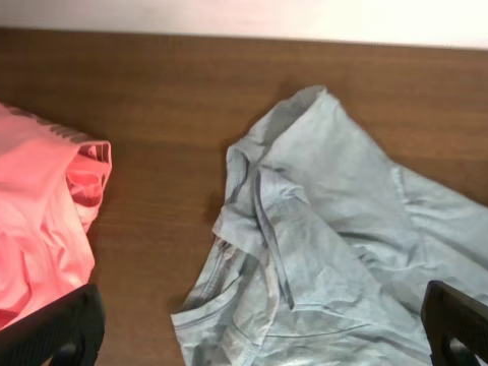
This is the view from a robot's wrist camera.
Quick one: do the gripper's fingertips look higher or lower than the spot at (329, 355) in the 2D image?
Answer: In the 2D image, the gripper's fingertips appear higher than the spot at (329, 355).
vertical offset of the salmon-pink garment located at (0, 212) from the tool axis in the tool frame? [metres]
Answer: Shift 0.090 m down.
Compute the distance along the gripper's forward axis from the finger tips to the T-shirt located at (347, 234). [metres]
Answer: Close to 0.213 m.
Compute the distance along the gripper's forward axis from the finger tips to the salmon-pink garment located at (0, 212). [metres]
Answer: Close to 0.196 m.
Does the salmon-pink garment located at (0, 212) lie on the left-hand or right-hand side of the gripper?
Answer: Pretty sure it's left.
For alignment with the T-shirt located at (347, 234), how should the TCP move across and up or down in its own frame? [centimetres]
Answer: Move 8.5 cm to the right and 12.5 cm down.
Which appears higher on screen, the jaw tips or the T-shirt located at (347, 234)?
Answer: In the image, the T-shirt located at (347, 234) appears higher than the jaw tips.
